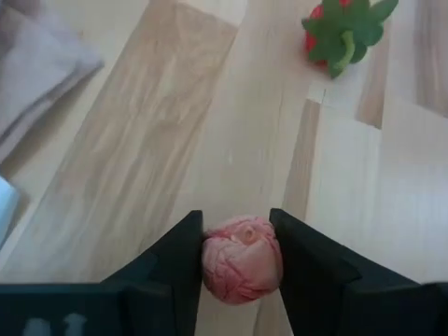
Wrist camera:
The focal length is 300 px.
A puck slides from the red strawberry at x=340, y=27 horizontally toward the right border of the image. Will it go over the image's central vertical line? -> No.
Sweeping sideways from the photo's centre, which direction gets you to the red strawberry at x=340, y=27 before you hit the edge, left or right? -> Right.
